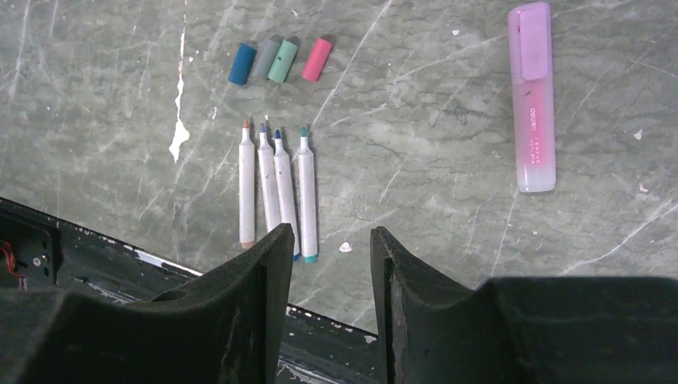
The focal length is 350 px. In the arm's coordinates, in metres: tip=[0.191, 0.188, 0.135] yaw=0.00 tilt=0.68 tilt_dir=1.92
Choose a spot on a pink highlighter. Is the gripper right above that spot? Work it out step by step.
Pink highlighter: pixel (528, 62)
Spot straight below the gripper: (383, 176)
Gap right in the image ≈ 0.091 m
Gap up in the image ≈ 0.080 m
Image right, in the arm's axes = (cos(yaw), sin(yaw)) = (cos(0.00), sin(0.00)) = (1.000, 0.000)
Image up, in the arm's axes = (-sin(yaw), cos(yaw)) = (0.000, 1.000)
Move = gap right * image right + gap up * image up = 0.091 * (1.000, 0.000) + 0.080 * (0.000, 1.000) = (0.091, 0.080) m
New position = tip + move = (0.191, 0.188) + (0.091, 0.080) = (0.282, 0.268) m
Length of the move = sqrt(0.091^2 + 0.080^2) = 0.121 m
Lined up (within 0.02 m)? 0.121 >= 0.02, so no
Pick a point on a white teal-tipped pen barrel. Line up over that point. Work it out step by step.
White teal-tipped pen barrel: pixel (307, 170)
Spot straight below the gripper: (383, 176)
Gap right in the image ≈ -0.060 m
Gap up in the image ≈ 0.004 m
Image right, in the arm's axes = (cos(yaw), sin(yaw)) = (cos(0.00), sin(0.00)) = (1.000, 0.000)
Image up, in the arm's axes = (-sin(yaw), cos(yaw)) = (0.000, 1.000)
Move = gap right * image right + gap up * image up = -0.060 * (1.000, 0.000) + 0.004 * (0.000, 1.000) = (-0.060, 0.004) m
New position = tip + move = (0.191, 0.188) + (-0.060, 0.004) = (0.131, 0.192) m
Length of the move = sqrt((-0.060)^2 + 0.004^2) = 0.060 m
Lined up already (within 0.02 m)? 0.060 >= 0.02, so no
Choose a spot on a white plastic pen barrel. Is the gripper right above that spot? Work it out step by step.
White plastic pen barrel: pixel (245, 154)
Spot straight below the gripper: (383, 176)
Gap right in the image ≈ -0.113 m
Gap up in the image ≈ 0.015 m
Image right, in the arm's axes = (cos(yaw), sin(yaw)) = (cos(0.00), sin(0.00)) = (1.000, 0.000)
Image up, in the arm's axes = (-sin(yaw), cos(yaw)) = (0.000, 1.000)
Move = gap right * image right + gap up * image up = -0.113 * (1.000, 0.000) + 0.015 * (0.000, 1.000) = (-0.113, 0.015) m
New position = tip + move = (0.191, 0.188) + (-0.113, 0.015) = (0.078, 0.203) m
Length of the move = sqrt((-0.113)^2 + 0.015^2) = 0.114 m
Lined up (within 0.02 m)? 0.114 >= 0.02, so no
